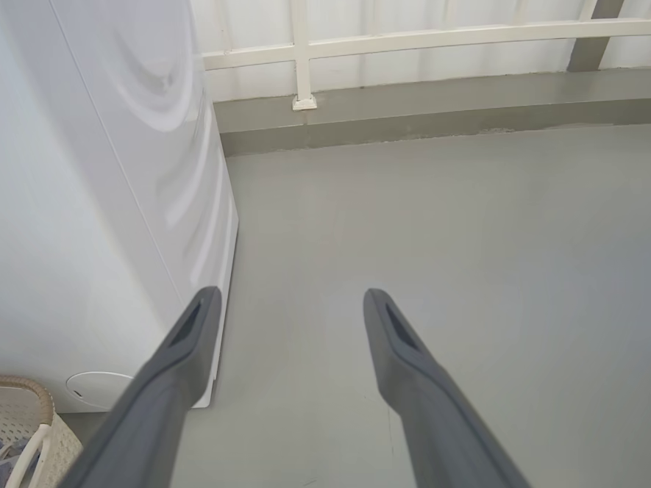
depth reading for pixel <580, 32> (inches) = 38.5
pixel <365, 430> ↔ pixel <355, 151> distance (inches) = 28.4
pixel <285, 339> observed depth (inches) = 21.7
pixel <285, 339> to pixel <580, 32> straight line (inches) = 42.8
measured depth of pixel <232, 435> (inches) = 17.6
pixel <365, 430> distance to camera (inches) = 17.8
